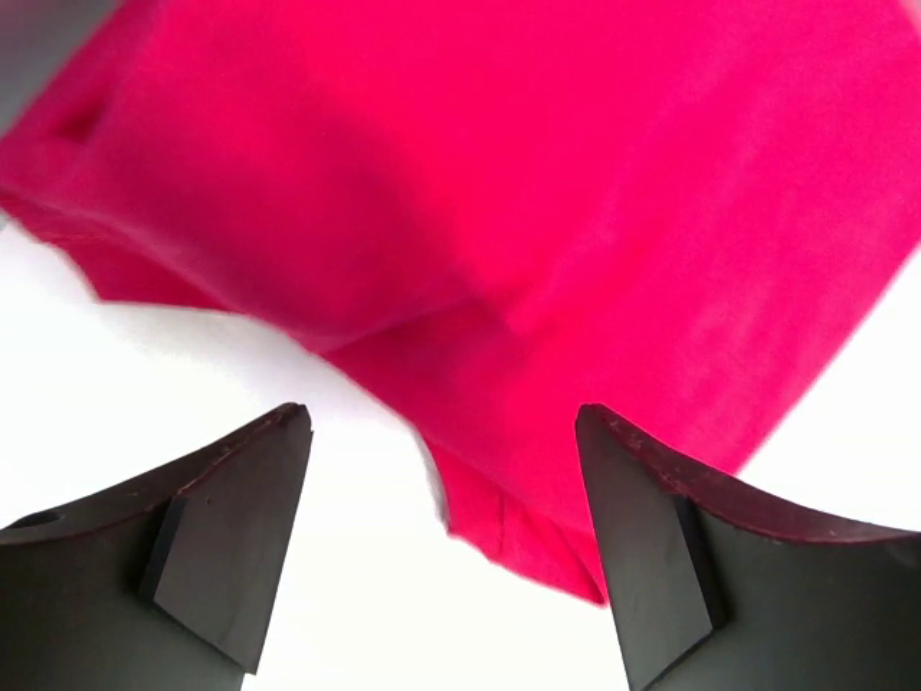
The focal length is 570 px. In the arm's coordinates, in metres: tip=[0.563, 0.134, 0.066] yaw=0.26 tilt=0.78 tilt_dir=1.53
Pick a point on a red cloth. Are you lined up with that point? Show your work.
Red cloth: pixel (688, 241)
Where the gripper would land if lowered vertically: (415, 388)
Error right in the image ≈ 0.100 m
Error up in the image ≈ 0.048 m
Image right, in the arm's axes = (cos(yaw), sin(yaw)) = (cos(0.26), sin(0.26)) = (0.966, 0.257)
Image up, in the arm's axes = (-sin(yaw), cos(yaw)) = (-0.257, 0.966)
Move = error right * image right + error up * image up = 0.100 * (0.966, 0.257) + 0.048 * (-0.257, 0.966) = (0.084, 0.072) m
New position = tip + move = (0.563, 0.134) + (0.084, 0.072) = (0.647, 0.206) m
Length of the move = sqrt(0.084^2 + 0.072^2) = 0.111 m
Lined up (within 0.02 m)? 0.111 >= 0.02, so no
